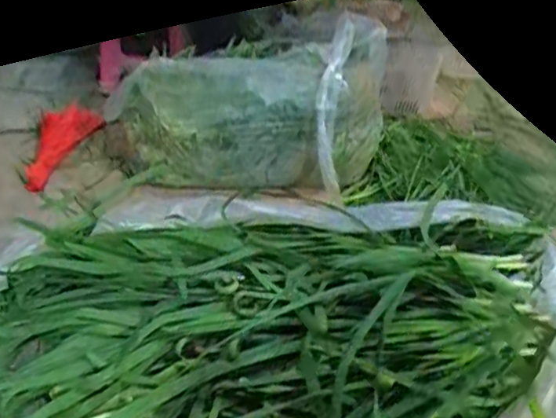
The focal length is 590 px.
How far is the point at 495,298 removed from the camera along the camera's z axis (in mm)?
607

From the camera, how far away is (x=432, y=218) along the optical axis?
699 millimetres

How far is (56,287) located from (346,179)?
0.941 metres

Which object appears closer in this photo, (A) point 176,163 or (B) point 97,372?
(B) point 97,372

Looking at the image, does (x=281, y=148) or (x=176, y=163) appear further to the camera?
(x=281, y=148)

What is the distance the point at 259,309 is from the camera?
0.466m

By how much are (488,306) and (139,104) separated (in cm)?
77.6

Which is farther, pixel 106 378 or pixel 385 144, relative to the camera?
pixel 385 144

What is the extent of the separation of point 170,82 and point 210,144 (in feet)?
0.479

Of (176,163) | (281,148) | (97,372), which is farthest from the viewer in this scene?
(281,148)

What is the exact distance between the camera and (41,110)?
4.531 feet

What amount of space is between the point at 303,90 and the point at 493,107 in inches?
36.46

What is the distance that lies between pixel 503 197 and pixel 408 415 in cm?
106.6

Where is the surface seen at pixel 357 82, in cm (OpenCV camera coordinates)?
(16.1, -25.5, 119.5)

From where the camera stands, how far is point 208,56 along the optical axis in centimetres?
110.5

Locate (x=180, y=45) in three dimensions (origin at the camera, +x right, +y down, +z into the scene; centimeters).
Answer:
(-18.9, -31.6, 115.2)

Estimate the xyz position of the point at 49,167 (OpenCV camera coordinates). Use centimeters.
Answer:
(-52.3, -9.4, 135.3)

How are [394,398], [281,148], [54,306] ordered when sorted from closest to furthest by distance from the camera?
1. [54,306]
2. [394,398]
3. [281,148]

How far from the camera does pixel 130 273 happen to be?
48.3 cm

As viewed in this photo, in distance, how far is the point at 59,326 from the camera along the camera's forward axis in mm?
430

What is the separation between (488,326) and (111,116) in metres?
0.822

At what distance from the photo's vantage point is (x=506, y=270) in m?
0.718

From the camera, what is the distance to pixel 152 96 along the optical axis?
1126 millimetres
